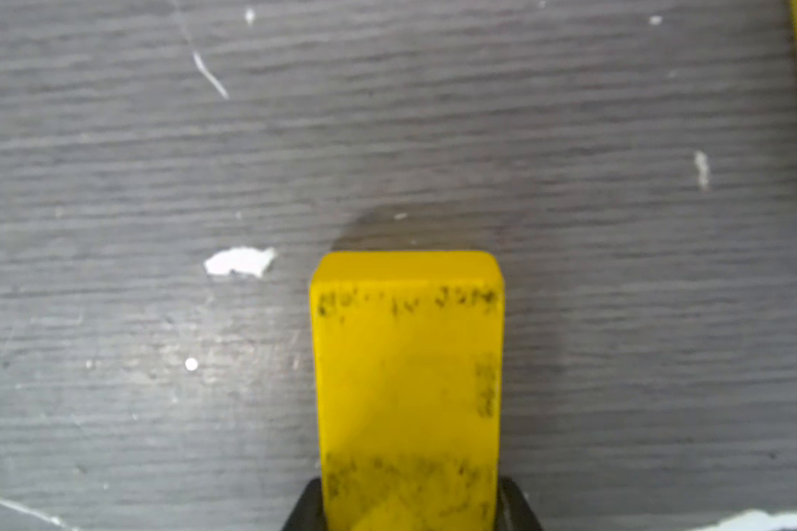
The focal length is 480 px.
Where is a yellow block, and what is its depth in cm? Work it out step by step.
Pixel: (407, 310)
Edges: (321, 452), (498, 452)
Apparent span = 498 - 321 = 177 px
Actual span ≈ 2.8 cm
Distance from the camera = focal length * actual span / apparent span = 480 * 2.8 / 177 = 7.6 cm
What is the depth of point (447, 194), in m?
0.082
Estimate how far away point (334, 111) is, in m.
0.079
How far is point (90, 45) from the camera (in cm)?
7.8
